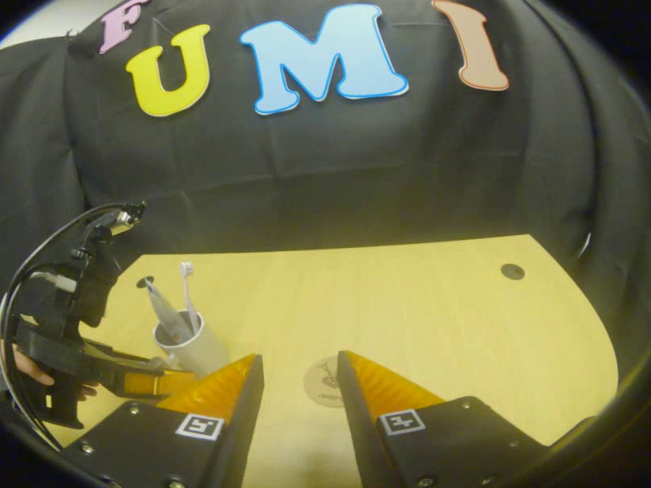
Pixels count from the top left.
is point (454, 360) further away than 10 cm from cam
Yes
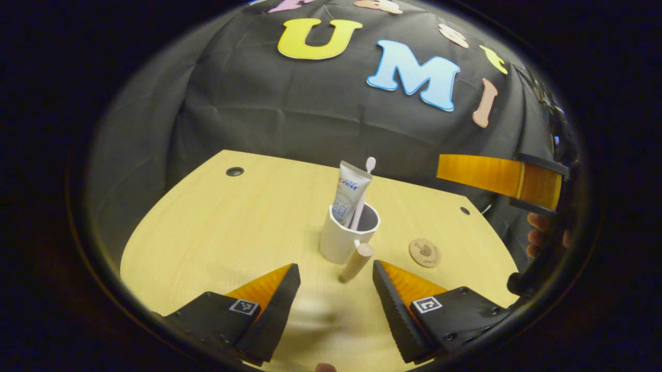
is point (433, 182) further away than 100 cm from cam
No
